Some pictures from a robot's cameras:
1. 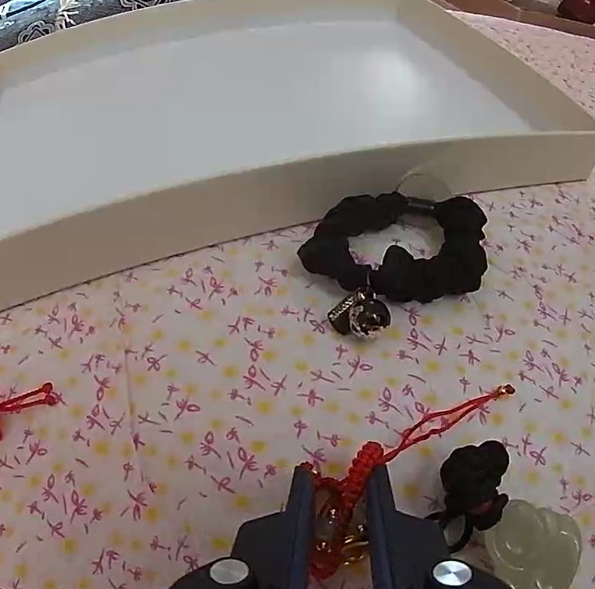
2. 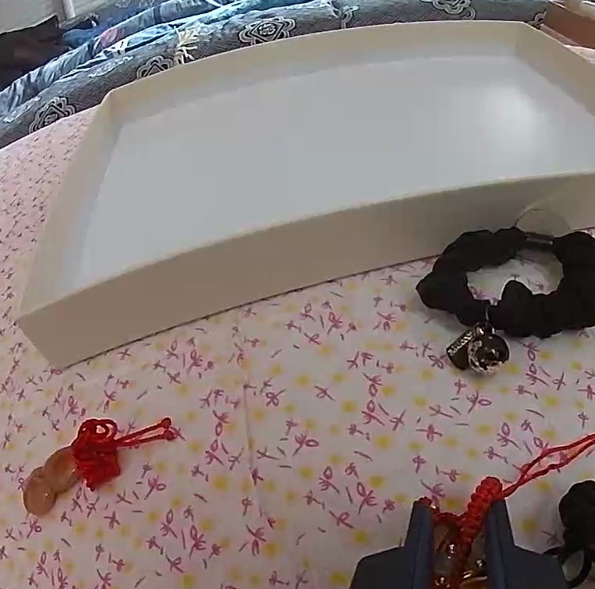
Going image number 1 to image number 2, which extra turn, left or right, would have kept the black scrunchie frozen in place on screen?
right
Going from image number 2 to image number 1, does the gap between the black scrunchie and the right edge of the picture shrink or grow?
grow
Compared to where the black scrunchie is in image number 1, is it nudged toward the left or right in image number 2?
right
